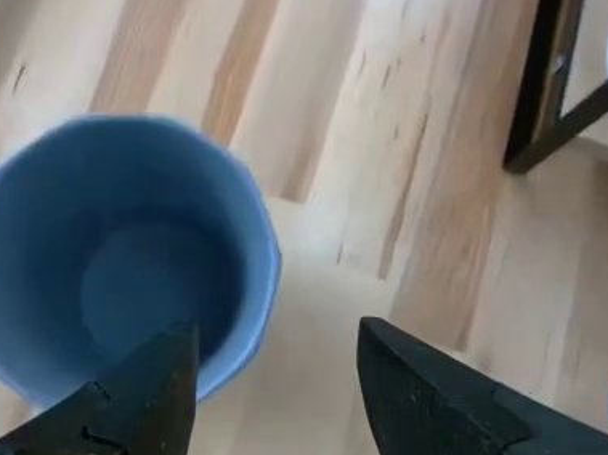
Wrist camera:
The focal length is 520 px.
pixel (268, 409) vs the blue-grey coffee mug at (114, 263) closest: the blue-grey coffee mug at (114, 263)
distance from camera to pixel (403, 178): 25.9 centimeters
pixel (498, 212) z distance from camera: 26.2 centimeters
